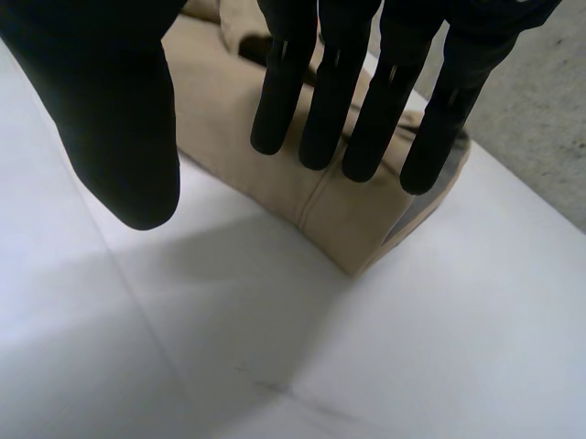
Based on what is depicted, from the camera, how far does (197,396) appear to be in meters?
0.13

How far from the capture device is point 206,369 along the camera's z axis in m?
0.14

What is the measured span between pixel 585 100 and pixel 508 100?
0.279 feet

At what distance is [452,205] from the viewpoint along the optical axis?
12.49 inches

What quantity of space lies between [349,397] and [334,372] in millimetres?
11

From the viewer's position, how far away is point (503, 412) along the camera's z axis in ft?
0.57

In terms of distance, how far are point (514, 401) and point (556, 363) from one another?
6.5 cm

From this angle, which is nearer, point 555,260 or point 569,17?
point 555,260

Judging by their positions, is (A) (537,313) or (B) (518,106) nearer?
(A) (537,313)

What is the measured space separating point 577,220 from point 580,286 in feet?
0.64

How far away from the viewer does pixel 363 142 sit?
5.55 inches

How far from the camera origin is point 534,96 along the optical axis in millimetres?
480

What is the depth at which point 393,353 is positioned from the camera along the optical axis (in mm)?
169

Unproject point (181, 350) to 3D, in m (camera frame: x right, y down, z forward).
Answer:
(-0.042, 0.052, 0.140)

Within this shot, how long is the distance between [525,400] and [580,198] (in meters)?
0.40

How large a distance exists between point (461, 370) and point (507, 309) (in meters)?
0.08

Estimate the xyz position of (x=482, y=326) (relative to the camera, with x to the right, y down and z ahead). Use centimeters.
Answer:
(11.4, 6.5, 21.2)

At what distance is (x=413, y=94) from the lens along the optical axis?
56.0 cm

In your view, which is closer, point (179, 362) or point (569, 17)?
point (179, 362)

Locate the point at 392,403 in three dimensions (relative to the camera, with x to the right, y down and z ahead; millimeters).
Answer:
(43, 80, 152)

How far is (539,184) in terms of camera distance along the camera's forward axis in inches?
19.48

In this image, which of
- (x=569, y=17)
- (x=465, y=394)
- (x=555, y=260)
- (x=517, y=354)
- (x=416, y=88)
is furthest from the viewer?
(x=416, y=88)

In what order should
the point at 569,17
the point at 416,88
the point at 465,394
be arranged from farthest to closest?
the point at 416,88 → the point at 569,17 → the point at 465,394
